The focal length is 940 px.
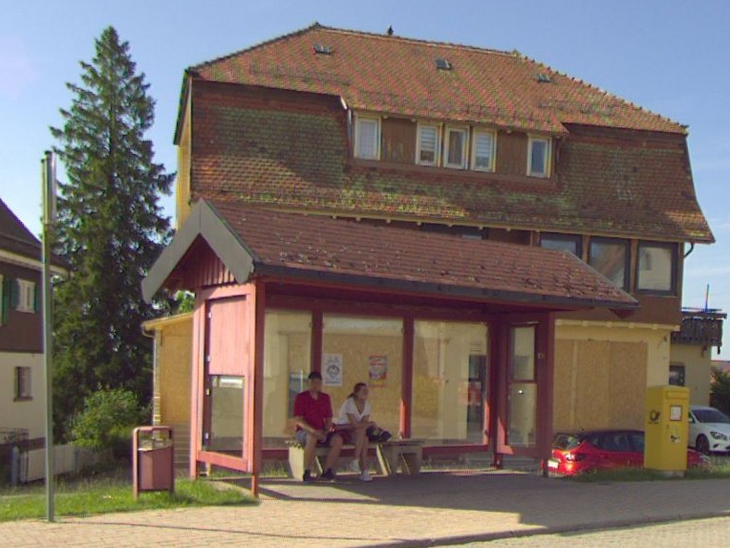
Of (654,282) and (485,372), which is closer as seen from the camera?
(485,372)

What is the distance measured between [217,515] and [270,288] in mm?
4434

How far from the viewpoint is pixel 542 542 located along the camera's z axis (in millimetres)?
8533

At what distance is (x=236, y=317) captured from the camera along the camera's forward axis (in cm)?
1079

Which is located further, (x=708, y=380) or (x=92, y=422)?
(x=92, y=422)

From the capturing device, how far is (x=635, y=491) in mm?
11405

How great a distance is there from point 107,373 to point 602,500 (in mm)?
45964

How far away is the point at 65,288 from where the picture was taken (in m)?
53.6

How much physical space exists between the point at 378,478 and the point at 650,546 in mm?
4104

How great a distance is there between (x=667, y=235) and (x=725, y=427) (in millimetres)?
6251

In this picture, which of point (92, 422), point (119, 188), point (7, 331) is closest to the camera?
point (7, 331)

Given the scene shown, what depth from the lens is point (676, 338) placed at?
35.3 m

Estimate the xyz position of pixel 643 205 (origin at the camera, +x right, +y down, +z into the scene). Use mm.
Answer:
(8584, -1994, 29058)

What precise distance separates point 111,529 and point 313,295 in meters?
5.28

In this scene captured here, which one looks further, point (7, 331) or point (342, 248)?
point (7, 331)

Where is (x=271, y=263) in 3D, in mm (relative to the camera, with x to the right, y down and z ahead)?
(-951, -93, 9809)

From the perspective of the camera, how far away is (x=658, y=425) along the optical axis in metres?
13.6

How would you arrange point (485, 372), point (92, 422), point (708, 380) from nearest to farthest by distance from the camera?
point (485, 372)
point (708, 380)
point (92, 422)

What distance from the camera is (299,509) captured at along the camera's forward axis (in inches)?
364

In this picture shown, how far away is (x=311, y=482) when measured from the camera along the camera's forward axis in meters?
11.3

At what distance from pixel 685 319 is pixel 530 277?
24.9 m

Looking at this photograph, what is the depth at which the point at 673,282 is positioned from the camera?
94.7ft

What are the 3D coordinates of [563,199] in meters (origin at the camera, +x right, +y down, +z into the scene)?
(5.96, -2.11, 28.46)
